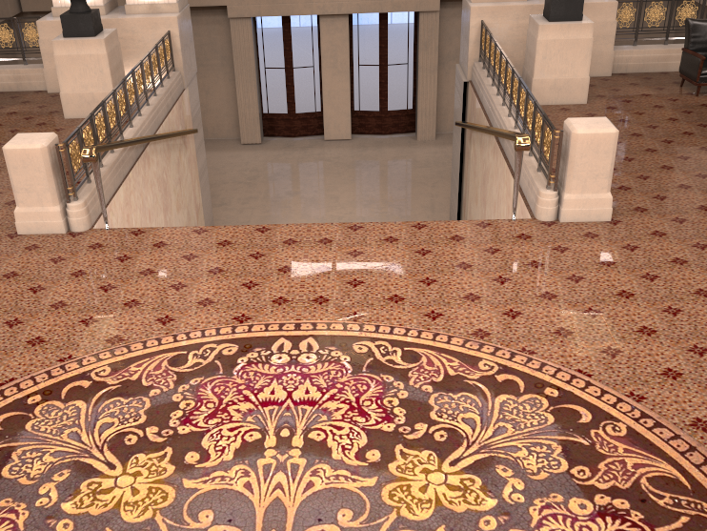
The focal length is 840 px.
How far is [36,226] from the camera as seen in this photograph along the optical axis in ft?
24.9

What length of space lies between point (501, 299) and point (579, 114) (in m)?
4.93

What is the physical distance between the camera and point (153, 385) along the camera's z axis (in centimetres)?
536

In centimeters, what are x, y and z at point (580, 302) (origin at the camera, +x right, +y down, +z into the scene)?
(167, 28, 622)

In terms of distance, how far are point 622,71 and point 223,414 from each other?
30.1 ft

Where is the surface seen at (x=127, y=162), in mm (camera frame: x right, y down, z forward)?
(-2407, -1084, 9028)

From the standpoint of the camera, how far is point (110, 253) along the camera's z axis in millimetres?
7206

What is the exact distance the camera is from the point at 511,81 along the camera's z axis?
30.9ft

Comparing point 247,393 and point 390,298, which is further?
point 390,298

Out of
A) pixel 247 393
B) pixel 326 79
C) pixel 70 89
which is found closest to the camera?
pixel 247 393

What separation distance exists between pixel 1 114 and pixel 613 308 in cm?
857

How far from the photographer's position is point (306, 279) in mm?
6660

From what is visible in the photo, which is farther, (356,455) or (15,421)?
(15,421)

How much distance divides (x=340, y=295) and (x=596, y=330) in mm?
1883

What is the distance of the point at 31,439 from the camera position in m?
4.86

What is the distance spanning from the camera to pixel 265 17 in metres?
18.8

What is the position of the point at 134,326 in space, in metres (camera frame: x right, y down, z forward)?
(-1.59, 0.44, 6.04)

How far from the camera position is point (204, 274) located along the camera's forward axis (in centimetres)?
680

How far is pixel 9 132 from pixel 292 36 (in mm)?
9455

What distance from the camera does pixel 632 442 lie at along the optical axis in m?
4.74

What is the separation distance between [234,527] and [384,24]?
16012 mm

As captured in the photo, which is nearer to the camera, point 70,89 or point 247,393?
point 247,393

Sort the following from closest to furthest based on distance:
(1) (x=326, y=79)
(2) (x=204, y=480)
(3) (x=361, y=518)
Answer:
(3) (x=361, y=518)
(2) (x=204, y=480)
(1) (x=326, y=79)
